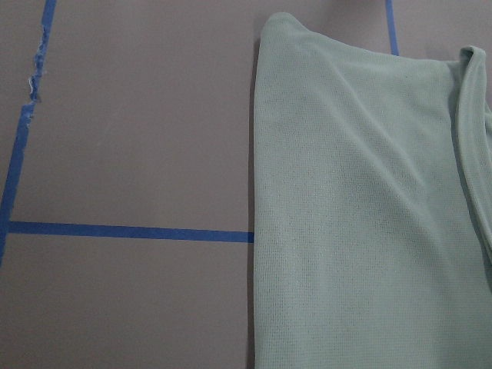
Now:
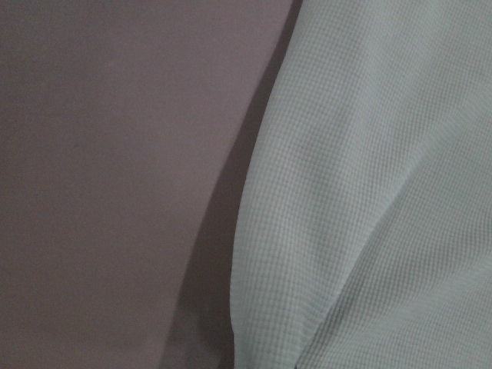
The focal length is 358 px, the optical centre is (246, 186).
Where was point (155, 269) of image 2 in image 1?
out of view
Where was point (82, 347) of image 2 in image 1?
out of view
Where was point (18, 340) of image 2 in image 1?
out of view
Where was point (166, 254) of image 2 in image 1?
out of view
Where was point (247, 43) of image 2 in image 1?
[233, 356]
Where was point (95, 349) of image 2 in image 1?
out of view
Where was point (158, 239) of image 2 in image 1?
out of view
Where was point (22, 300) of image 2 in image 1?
out of view
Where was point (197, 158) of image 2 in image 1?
out of view
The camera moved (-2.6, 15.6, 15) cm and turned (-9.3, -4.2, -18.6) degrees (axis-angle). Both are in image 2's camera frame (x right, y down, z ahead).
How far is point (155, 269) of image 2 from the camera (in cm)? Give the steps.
Match in image 1: out of view, so can't triangulate
Depth by eye ≈ 15.8 cm
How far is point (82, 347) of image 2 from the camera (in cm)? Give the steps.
Match in image 1: out of view, so can't triangulate
Depth by eye ≈ 15.0 cm
